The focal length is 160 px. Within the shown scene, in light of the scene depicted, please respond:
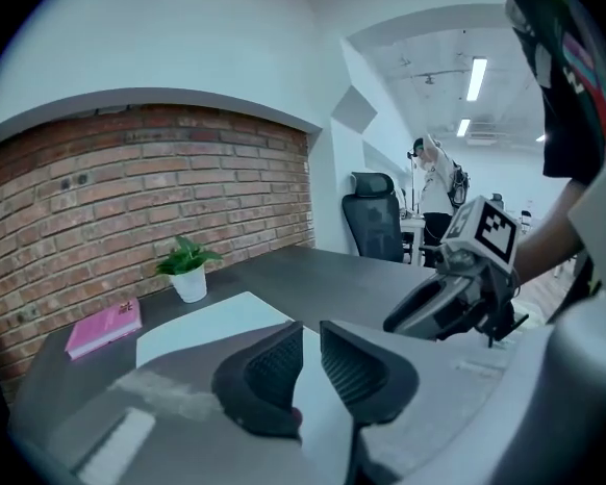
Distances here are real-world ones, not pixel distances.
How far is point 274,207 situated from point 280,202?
0.05m

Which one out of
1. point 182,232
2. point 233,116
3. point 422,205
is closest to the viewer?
point 182,232

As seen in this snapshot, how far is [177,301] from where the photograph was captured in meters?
0.39

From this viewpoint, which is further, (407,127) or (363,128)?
(407,127)

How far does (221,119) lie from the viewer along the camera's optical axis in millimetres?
511

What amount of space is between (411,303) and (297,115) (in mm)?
839

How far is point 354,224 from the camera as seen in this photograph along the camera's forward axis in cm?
81.4

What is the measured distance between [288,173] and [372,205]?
20.67 inches

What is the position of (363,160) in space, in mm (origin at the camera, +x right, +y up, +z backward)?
(432, 585, -997)

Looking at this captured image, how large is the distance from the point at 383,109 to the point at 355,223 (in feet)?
5.80

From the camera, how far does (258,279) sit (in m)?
0.50

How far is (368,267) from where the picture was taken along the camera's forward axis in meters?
0.51

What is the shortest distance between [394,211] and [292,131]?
2.709 feet

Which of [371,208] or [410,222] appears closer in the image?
[371,208]

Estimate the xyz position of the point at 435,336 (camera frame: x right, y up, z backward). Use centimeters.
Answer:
(13.3, -9.6, -11.4)

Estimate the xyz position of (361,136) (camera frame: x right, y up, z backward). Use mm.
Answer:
(420, 765, -961)

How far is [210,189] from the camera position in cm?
54.4

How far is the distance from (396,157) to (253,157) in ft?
6.56

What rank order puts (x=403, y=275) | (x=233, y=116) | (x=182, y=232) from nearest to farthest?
1. (x=403, y=275)
2. (x=182, y=232)
3. (x=233, y=116)

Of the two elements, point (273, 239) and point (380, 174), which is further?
point (380, 174)

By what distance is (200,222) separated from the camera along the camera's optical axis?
531 millimetres

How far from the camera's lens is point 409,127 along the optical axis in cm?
272.1

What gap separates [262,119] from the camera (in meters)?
0.64
